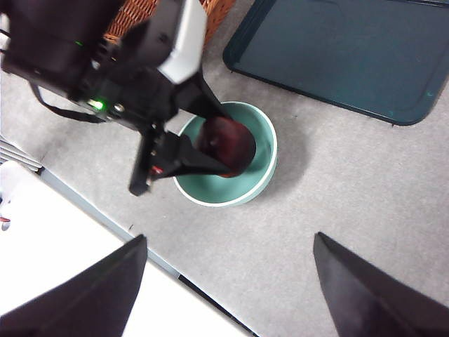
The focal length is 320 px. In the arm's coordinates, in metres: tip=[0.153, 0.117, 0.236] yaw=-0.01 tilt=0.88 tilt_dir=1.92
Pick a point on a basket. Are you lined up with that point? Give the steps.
Basket: pixel (217, 10)
Spot straight below the gripper: (316, 288)
Error right in the image: about -0.090 m
Error up in the image: about 0.359 m
Image right, in the arm's axes = (cos(yaw), sin(yaw)) = (cos(-0.01), sin(-0.01)) = (1.000, -0.010)
Image up, in the arm's axes = (-sin(yaw), cos(yaw)) = (0.010, 1.000)
Move = error right * image right + error up * image up = -0.090 * (1.000, -0.010) + 0.359 * (0.010, 1.000) = (-0.086, 0.360) m
Target = tip + move = (0.153, 0.117) + (-0.086, 0.360) = (0.067, 0.477) m
Distance to move = sqrt((-0.086)^2 + 0.360^2) = 0.370 m
Lined up (within 0.02 m)? 0.370 >= 0.02, so no
